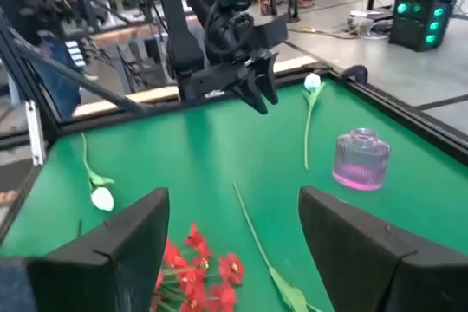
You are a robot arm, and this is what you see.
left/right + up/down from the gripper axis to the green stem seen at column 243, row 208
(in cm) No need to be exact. Right: 5 cm, down: 17 cm.
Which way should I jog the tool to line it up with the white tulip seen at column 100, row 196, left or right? Left.
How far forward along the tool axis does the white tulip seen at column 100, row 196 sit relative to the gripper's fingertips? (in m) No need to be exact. 0.30 m.
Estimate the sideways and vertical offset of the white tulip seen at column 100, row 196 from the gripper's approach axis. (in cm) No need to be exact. Left: 18 cm, down: 17 cm.
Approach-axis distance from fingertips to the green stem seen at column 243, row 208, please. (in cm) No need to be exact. 27 cm.
